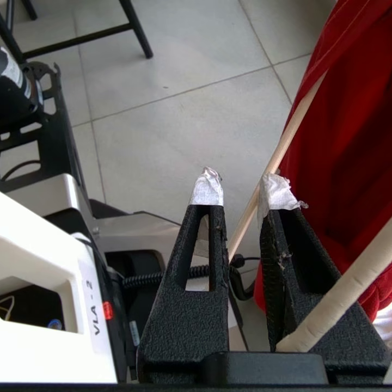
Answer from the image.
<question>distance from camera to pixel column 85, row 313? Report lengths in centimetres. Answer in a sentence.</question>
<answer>It's roughly 36.6 cm from the lens.</answer>
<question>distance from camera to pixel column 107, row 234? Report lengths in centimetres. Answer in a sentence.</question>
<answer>It's roughly 70.0 cm from the lens.</answer>
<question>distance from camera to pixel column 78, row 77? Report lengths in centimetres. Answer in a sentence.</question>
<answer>It's roughly 126.2 cm from the lens.</answer>
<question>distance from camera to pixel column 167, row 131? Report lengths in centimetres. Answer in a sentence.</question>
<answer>It's roughly 109.4 cm from the lens.</answer>
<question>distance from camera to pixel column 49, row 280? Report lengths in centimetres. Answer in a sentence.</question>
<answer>It's roughly 36.0 cm from the lens.</answer>
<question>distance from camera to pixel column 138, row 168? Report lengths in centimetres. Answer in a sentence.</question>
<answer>It's roughly 105.3 cm from the lens.</answer>
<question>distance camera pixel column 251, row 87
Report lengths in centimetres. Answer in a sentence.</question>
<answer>The camera is 111.7 cm from pixel column 251, row 87.</answer>
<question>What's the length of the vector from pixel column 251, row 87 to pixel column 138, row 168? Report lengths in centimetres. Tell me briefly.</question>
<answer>approx 43.9 cm</answer>
